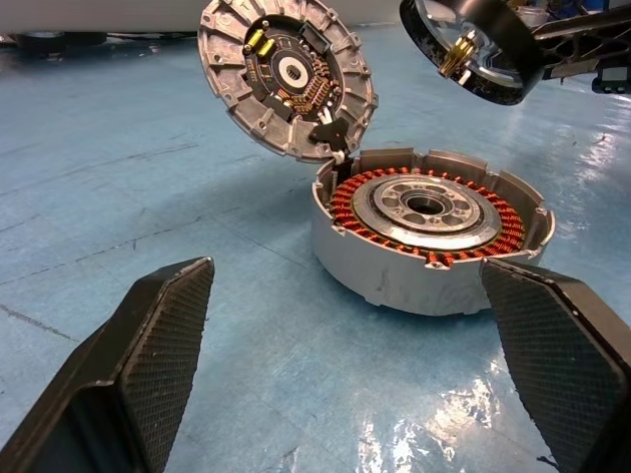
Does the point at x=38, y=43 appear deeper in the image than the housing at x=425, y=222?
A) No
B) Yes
B

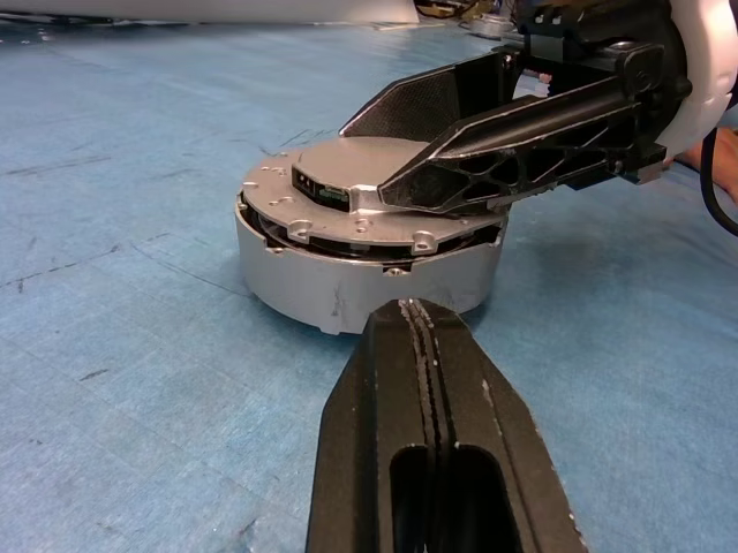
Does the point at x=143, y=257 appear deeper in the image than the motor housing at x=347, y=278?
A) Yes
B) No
A

